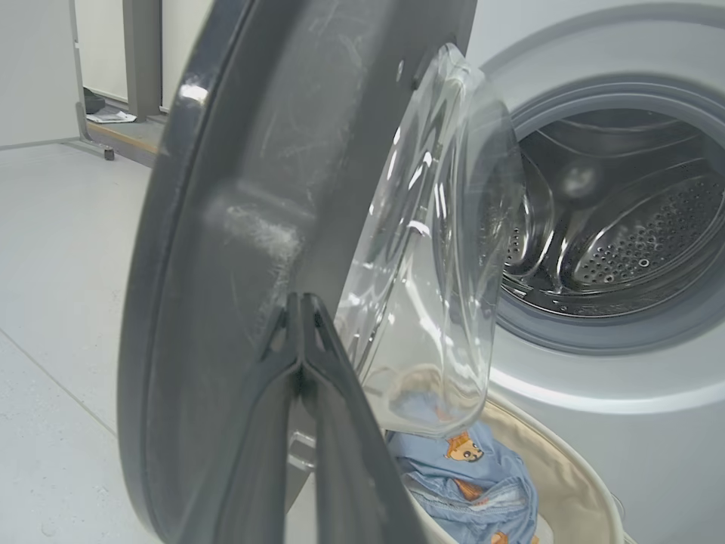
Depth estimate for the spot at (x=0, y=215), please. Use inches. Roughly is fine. 39 inches.
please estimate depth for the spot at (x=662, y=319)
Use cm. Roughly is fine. 48 centimetres.
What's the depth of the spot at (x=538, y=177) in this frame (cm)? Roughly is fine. 79 centimetres.
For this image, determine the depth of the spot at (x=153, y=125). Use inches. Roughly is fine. 63 inches.
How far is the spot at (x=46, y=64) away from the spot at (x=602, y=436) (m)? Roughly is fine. 2.07 metres.
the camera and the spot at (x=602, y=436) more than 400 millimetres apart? Yes.
